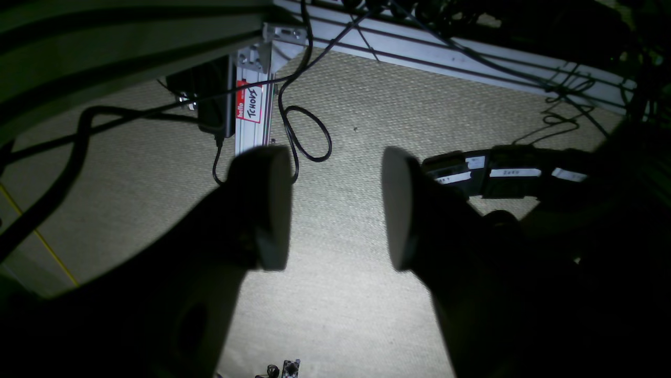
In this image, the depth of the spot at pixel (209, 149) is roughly 0.71 m.
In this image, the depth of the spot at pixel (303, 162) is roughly 0.71 m.
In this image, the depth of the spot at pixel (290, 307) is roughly 1.01 m.
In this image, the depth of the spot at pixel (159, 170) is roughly 0.76 m.
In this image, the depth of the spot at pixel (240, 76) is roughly 0.57 m.
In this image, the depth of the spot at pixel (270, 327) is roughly 1.09 m.
